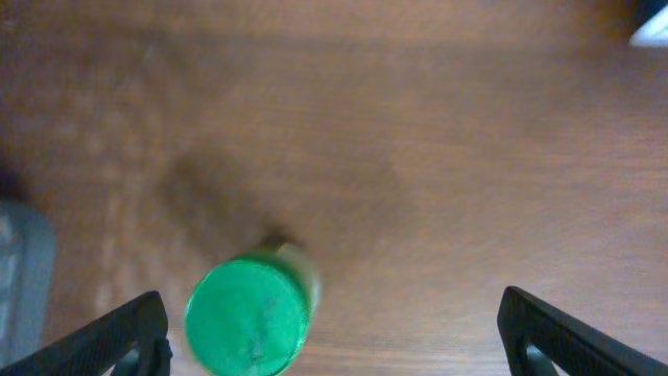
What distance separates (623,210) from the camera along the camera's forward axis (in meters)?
0.251

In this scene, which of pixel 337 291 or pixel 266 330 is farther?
pixel 337 291

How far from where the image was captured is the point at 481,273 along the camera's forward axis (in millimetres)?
254

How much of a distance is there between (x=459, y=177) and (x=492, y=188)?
2.6cm

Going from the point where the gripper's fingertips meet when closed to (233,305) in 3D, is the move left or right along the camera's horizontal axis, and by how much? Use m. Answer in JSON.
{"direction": "left", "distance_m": 0.052}

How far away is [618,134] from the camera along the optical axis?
0.254m

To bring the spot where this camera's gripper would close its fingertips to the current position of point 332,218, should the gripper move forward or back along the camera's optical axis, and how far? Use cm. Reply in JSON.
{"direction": "forward", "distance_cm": 16.8}

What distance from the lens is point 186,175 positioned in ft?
0.892

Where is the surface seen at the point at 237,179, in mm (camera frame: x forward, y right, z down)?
(269, -77, -8)

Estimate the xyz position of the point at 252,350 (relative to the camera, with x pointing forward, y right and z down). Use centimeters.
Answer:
(17.5, -4.3, 8.4)

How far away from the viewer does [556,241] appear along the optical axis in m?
0.252

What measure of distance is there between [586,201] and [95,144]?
1.283 feet

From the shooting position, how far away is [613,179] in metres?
0.253

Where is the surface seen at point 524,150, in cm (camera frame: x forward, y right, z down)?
(25.8, 14.5, -2.9)

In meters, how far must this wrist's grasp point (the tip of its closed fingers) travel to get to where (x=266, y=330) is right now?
0.096

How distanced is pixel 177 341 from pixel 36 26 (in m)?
0.292

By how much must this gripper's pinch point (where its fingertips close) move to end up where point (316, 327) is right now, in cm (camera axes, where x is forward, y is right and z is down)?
(16.4, -1.3, 7.2)

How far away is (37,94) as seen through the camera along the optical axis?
0.932 feet

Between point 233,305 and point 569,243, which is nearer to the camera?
point 233,305

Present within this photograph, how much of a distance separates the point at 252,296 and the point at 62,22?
0.296 metres

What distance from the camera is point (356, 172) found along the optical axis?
0.867 feet

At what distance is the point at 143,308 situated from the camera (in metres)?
0.084

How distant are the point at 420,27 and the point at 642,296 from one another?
26.2 centimetres

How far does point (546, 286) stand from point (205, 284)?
0.784 ft
